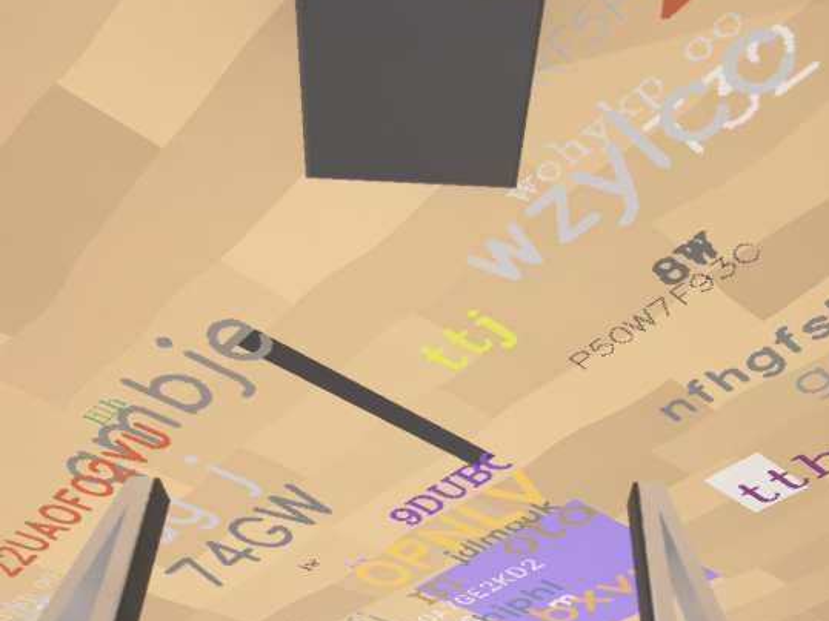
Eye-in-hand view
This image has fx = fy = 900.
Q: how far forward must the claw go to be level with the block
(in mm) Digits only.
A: 90
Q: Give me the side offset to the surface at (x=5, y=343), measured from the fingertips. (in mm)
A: 147 left
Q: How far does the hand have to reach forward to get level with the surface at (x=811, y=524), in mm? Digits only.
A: 135
